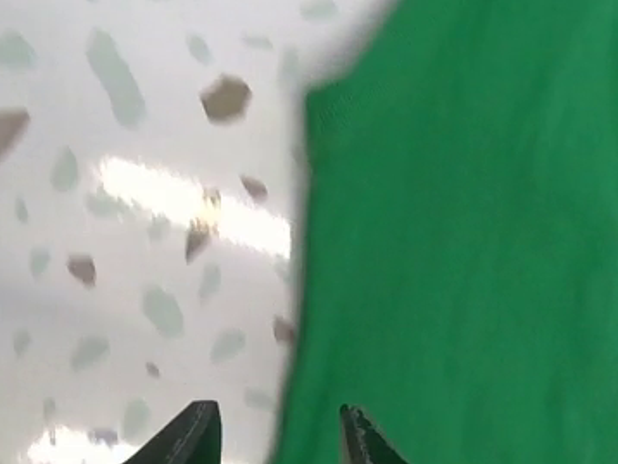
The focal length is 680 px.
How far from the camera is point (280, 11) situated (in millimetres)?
256

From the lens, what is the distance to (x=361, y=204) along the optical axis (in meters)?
0.269

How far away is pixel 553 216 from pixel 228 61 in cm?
15.7

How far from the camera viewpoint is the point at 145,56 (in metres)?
0.239

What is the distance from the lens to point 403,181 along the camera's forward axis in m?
0.274

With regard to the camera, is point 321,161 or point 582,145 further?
point 582,145

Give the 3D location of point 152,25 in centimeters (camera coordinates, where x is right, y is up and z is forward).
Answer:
(-5.4, 7.1, 24.0)

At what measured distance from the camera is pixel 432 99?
0.910 ft

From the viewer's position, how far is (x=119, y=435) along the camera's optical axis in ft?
0.788

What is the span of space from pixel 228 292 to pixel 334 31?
10.7cm

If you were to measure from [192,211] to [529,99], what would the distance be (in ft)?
0.498

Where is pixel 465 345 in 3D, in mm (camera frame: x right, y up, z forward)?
(68, -50, 289)

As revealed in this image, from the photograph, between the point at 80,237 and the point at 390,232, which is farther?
the point at 390,232

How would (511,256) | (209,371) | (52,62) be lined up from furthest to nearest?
(511,256) → (209,371) → (52,62)

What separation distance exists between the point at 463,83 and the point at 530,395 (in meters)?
0.143

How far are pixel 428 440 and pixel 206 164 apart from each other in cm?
15.0

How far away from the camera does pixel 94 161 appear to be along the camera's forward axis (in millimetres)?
234

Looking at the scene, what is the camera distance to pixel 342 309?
267mm

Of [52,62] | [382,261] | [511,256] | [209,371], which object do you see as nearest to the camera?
[52,62]

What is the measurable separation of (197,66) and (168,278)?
76 mm

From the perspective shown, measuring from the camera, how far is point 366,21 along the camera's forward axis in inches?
10.59

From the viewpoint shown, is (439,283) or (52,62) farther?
(439,283)

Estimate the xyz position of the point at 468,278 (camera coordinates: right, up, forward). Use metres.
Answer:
(0.068, -0.020, 0.288)
